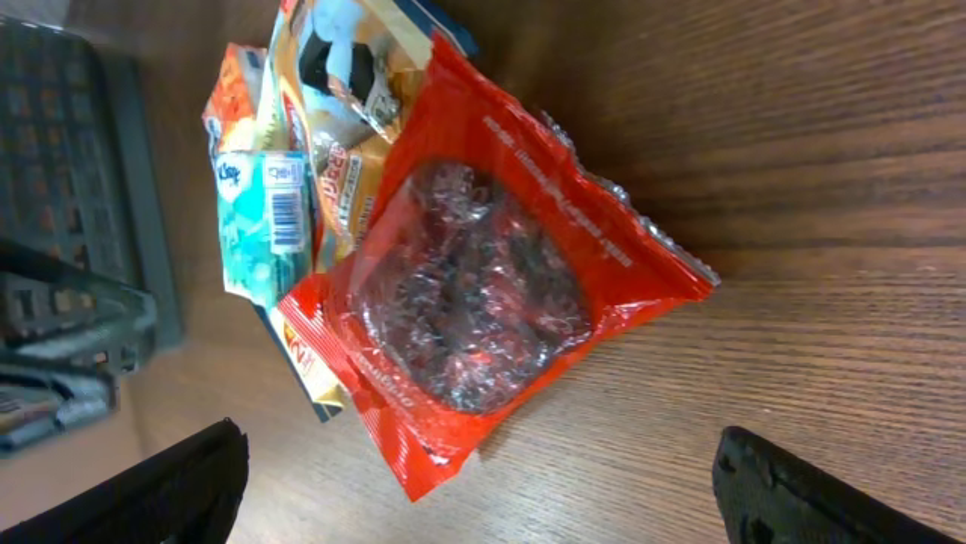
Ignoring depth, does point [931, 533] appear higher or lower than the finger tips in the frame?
Point [931, 533] is lower in the frame.
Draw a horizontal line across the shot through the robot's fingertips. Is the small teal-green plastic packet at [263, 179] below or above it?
The small teal-green plastic packet at [263, 179] appears above the robot's fingertips in the shot.
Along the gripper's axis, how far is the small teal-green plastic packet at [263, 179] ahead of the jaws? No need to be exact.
0.15 m.
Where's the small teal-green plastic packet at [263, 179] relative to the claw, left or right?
From what I can see, left.
